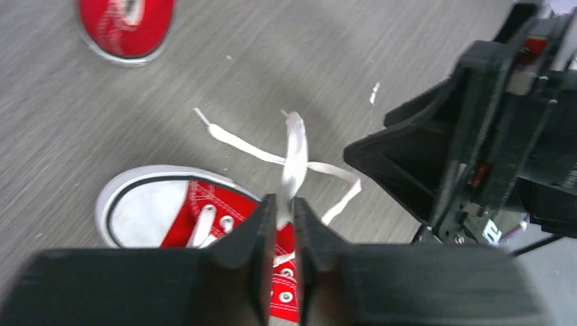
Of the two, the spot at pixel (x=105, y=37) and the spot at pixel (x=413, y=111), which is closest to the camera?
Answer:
spot at pixel (x=105, y=37)
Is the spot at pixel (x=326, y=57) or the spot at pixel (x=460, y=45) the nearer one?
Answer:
spot at pixel (x=326, y=57)
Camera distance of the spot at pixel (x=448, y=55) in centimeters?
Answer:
37.7
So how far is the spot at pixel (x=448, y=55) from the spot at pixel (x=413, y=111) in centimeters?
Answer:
21.6
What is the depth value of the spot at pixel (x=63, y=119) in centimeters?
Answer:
22.4
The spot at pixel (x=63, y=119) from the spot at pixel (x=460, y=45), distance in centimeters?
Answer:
44.8
